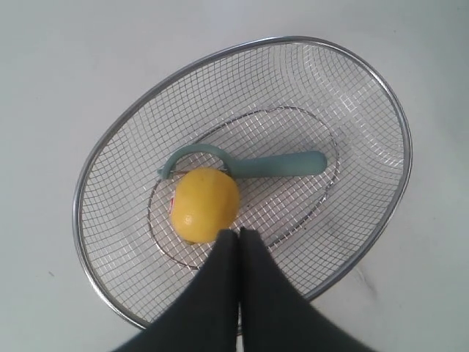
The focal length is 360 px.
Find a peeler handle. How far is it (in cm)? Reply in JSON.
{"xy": [306, 163], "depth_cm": 35.3}
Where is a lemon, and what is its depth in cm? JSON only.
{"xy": [206, 201], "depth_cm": 29.4}
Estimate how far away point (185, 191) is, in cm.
29.6
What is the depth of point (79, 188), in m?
0.27
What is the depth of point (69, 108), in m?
0.36
